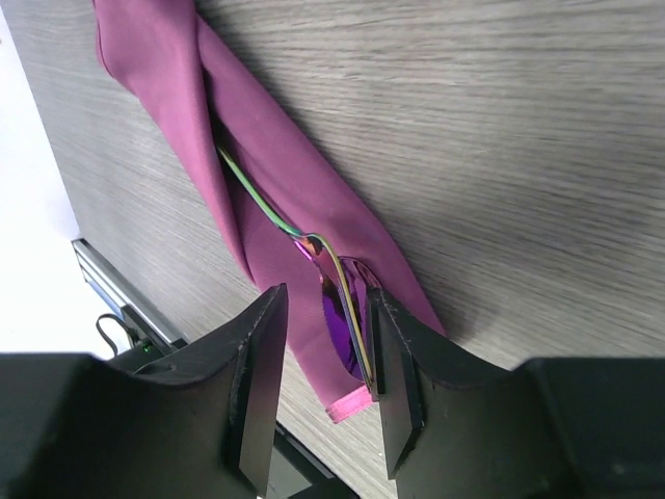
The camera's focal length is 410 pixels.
<question>Give the lateral move that would center the gripper on the cloth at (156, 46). Answer in a sentence.</question>
<answer>I'd say 3.2 inches left.</answer>
<question>Distance the end effector must still advance to draw level with the cloth? Tell me briefly.</question>
<answer>4.4 inches forward.</answer>
